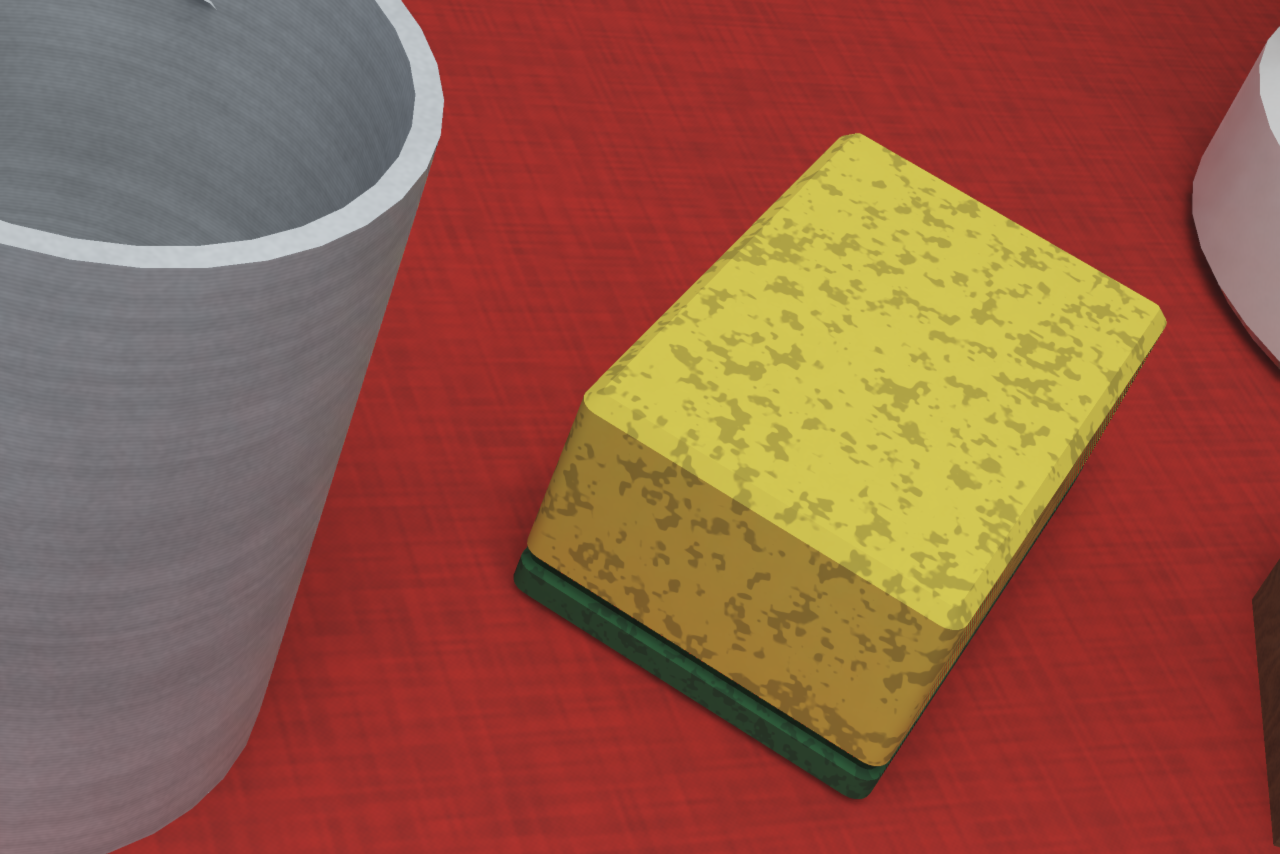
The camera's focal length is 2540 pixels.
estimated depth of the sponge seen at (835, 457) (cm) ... 32.5
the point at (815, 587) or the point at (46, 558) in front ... point at (46, 558)
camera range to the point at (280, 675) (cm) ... 32.0
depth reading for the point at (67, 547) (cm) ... 25.2
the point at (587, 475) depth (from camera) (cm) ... 32.6
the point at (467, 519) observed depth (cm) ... 35.0
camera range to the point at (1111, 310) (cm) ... 36.8
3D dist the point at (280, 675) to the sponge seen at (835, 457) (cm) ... 7.6
